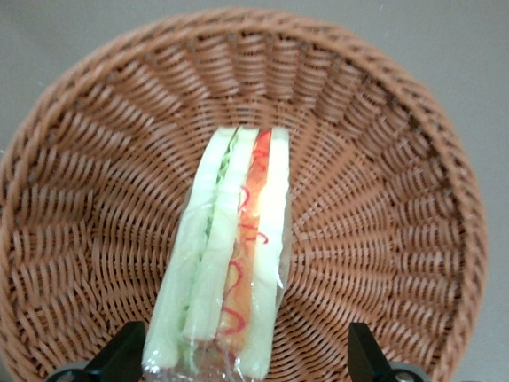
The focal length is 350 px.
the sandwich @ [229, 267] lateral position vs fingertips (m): left by 0.008
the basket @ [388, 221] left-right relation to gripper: right
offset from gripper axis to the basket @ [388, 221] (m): right by 0.095; up by 0.034
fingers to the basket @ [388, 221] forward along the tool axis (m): 0.094
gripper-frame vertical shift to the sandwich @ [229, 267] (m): up by 0.033
